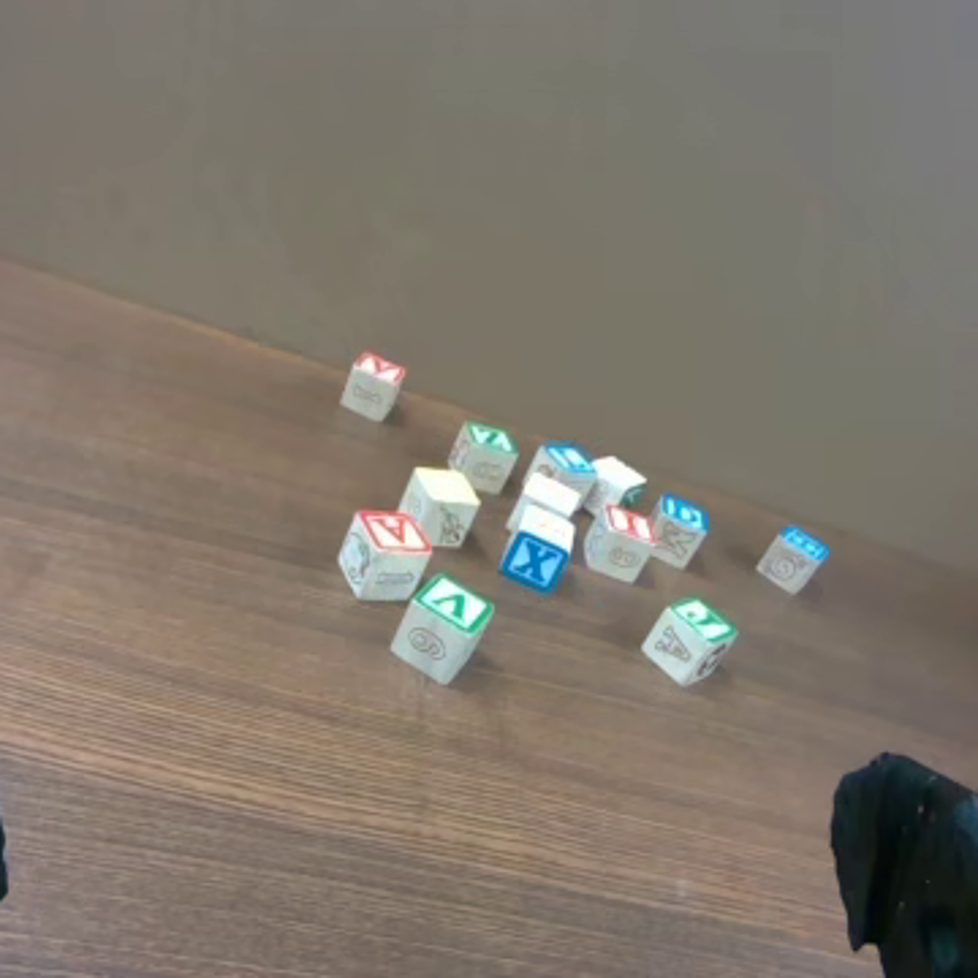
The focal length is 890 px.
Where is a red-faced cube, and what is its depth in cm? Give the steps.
Position in the image: (623, 533)
Endpoints: (603, 574), (634, 513)
Apparent span = √((634 - 603)² + (574 - 513)²) = 68 px
Physical span ≈ 3.9 cm
Depth = focal length · physical span / apparent span = 890 · 3.9 / 68 = 51.0 cm
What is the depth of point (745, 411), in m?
0.65
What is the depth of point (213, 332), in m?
0.60
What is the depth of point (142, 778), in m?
0.29
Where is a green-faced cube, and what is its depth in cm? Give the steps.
Position in the image: (694, 634)
Endpoints: (666, 670), (712, 609)
Apparent span = √((712 - 666)² + (670 - 609)²) = 76 px
Physical span ≈ 3.9 cm
Depth = focal length · physical span / apparent span = 890 · 3.9 / 76 = 45.7 cm
